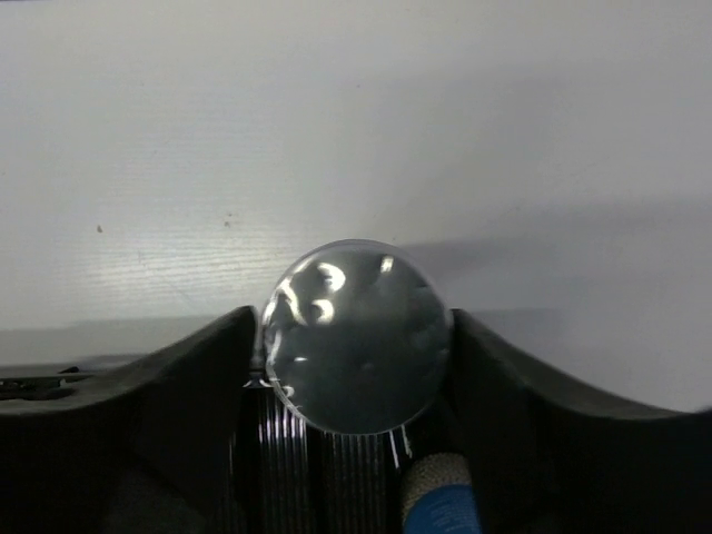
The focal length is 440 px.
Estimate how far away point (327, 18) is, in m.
0.263
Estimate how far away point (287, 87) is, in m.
0.265
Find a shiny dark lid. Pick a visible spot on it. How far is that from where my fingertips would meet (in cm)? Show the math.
Where the fingertips would meet: pixel (349, 319), depth: about 14.9 cm
Shiny dark lid: pixel (356, 334), depth: about 12.1 cm
Ahead = object depth - fingertip depth = 12.1 - 14.9 = -2.8 cm
Right of the fingertips: about 0.3 cm
Down from the fingertips: about 0.1 cm
Straight-line distance = sqrt(ahead^2 + right^2 + down^2) = sqrt((-2.8)^2 + 0.3^2 + 0.1^2) = 2.8 cm
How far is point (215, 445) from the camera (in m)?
0.114
